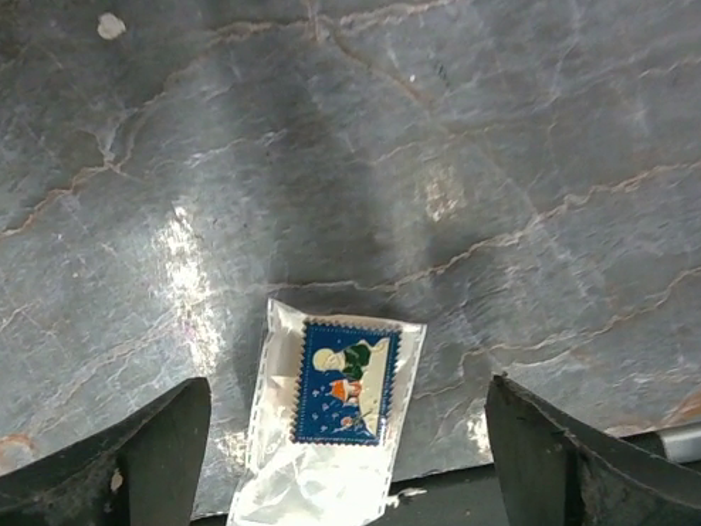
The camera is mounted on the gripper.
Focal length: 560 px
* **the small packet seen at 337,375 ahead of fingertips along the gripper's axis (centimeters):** 1.3
